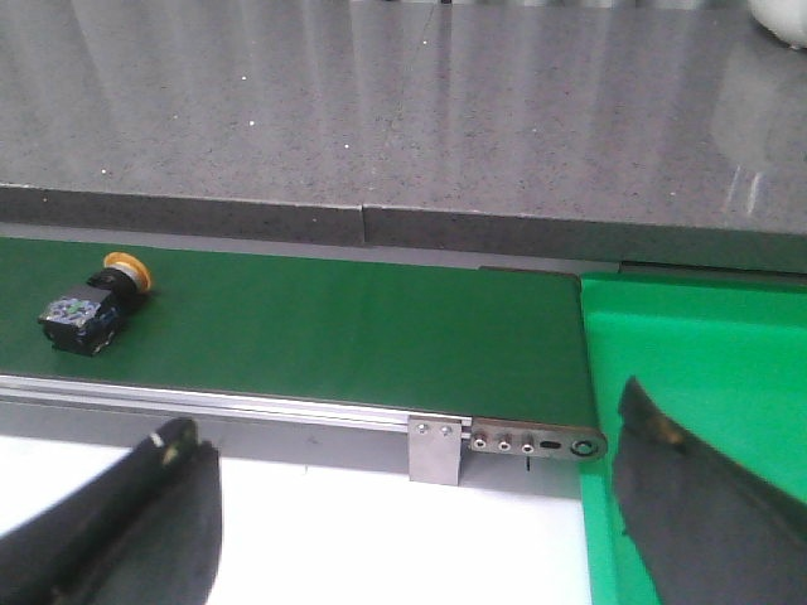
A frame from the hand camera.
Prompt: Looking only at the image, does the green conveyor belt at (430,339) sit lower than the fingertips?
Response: no

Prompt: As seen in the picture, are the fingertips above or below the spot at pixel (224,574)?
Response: above

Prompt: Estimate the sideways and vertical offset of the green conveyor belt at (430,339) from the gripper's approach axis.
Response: right 1.6 centimeters; down 11.5 centimeters

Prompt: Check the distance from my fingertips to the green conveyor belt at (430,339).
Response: 31.7 centimeters

